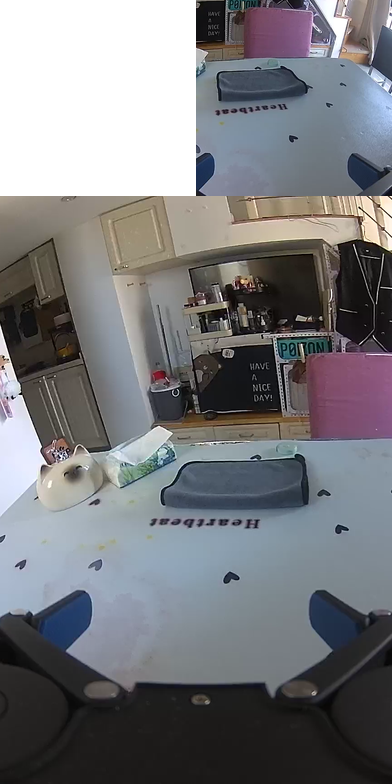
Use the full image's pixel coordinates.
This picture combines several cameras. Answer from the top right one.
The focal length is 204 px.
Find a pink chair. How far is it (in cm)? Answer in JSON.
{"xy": [278, 33], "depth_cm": 203.3}
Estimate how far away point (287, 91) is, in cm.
66.8
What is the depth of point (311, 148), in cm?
51.0
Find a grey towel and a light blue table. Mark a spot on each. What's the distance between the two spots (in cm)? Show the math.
Grey towel: at (259, 84), depth: about 69.4 cm
Light blue table: at (281, 140), depth: about 51.7 cm
Gap in the image plane: about 18.0 cm
Depth gap = 69.4 - 51.7 = 17.7 cm
Distance = sqrt(gap in the image plane^2 + depth gap^2) = sqrt(18.0^2 + 17.7^2) = 25.2 cm
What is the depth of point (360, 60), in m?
2.887
